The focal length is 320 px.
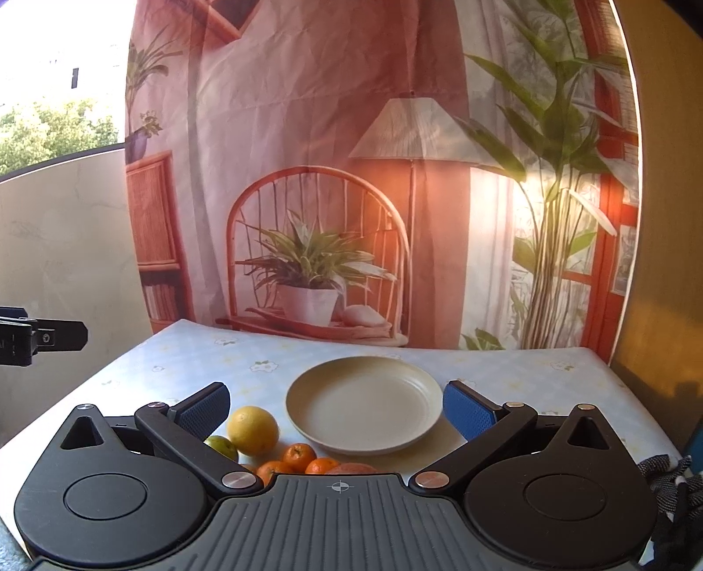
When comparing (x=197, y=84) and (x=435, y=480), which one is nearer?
(x=435, y=480)

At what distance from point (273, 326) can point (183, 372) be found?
0.930ft

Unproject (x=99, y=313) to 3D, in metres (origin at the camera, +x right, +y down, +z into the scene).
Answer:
(-0.814, 0.025, 0.916)

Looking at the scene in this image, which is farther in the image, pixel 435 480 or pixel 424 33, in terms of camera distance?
pixel 424 33

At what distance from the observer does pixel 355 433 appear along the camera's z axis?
0.364 meters

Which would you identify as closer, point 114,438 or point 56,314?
point 114,438

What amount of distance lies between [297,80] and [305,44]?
84 millimetres

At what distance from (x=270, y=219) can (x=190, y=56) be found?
468 millimetres

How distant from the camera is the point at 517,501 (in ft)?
0.151

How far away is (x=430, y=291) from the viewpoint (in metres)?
0.634

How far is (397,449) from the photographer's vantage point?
31.6 centimetres

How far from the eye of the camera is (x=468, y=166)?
0.522m

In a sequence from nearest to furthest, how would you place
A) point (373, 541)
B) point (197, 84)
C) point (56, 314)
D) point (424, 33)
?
point (373, 541), point (424, 33), point (197, 84), point (56, 314)

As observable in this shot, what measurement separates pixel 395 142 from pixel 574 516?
1.991 feet

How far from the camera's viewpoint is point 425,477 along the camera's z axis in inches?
2.32

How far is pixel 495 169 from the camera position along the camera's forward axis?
20.11 inches

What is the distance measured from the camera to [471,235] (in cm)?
57.2

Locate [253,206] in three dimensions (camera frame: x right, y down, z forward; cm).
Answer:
(-17.5, -21.2, 65.9)

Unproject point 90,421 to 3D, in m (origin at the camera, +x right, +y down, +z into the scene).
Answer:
(-0.069, 0.032, 0.069)

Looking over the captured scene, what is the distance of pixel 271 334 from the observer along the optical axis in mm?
767

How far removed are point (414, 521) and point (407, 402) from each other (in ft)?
1.257

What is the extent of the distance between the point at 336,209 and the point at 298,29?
1.323 ft

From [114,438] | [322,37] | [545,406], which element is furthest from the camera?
[322,37]
